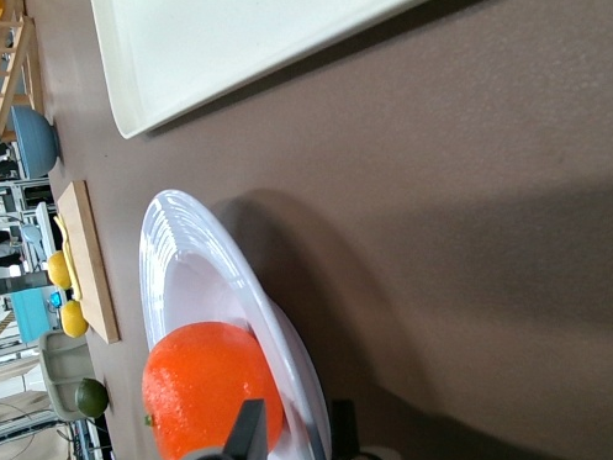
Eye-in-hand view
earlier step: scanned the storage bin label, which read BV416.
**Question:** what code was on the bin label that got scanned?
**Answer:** BV416

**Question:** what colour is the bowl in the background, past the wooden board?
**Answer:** the bowl is blue.

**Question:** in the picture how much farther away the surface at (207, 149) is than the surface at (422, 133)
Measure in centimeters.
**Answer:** About 14 cm

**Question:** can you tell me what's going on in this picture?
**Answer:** a sideways view of a brown tabletop with a gripper at a pale dish holding a round orange fruit, a white tray nearby, and a wooden board, yellow fruit and a blue bowl further back.

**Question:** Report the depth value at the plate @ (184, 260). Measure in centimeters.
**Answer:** About 25 cm

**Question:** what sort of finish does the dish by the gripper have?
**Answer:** smooth and glossy

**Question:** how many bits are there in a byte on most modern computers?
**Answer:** eight bits

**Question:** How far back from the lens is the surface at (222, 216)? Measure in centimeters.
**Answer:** About 26 cm

